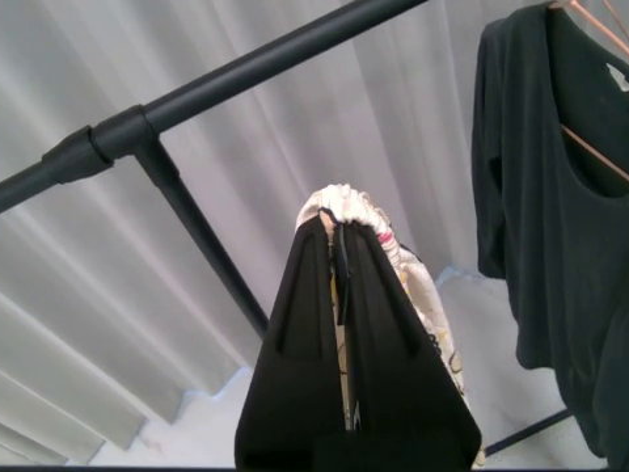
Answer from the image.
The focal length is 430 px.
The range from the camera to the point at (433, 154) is 1204 millimeters.
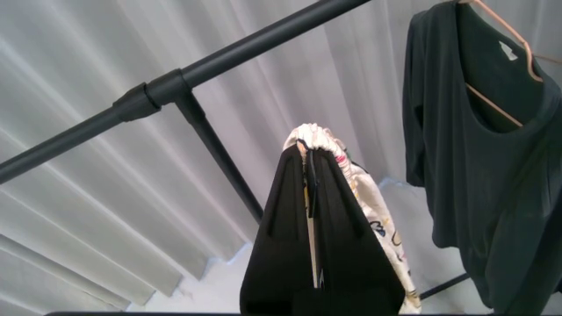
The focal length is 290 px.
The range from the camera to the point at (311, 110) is 1145 millimeters.
